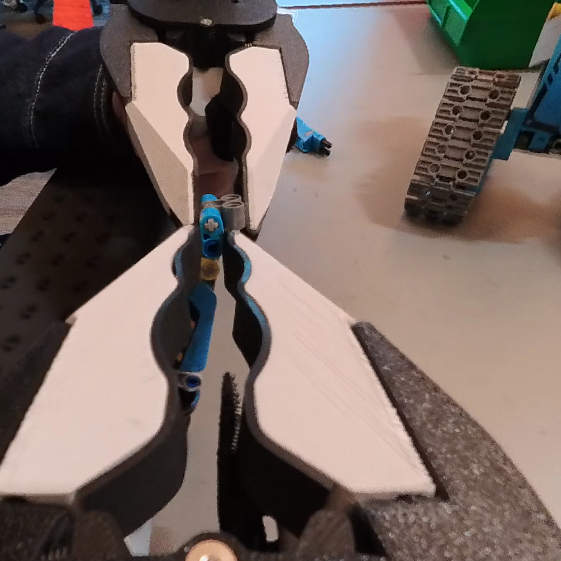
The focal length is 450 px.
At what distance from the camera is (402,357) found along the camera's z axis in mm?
91

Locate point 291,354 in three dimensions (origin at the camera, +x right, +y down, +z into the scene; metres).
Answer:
(0.001, 0.015, 0.088)

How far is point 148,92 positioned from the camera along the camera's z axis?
0.573ft

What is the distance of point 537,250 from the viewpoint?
311 millimetres

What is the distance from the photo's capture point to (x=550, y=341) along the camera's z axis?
10.27 inches

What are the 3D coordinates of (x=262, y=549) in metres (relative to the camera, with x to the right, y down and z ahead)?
(-0.009, 0.106, 0.177)

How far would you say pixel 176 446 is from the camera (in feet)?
0.245

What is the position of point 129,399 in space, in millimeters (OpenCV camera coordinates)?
(-27, 21, 74)

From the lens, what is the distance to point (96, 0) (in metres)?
2.956

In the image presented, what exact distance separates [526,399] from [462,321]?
5.0 cm

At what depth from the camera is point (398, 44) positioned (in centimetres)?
56.5

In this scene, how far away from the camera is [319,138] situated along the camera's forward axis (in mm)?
379

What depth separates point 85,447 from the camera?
66mm
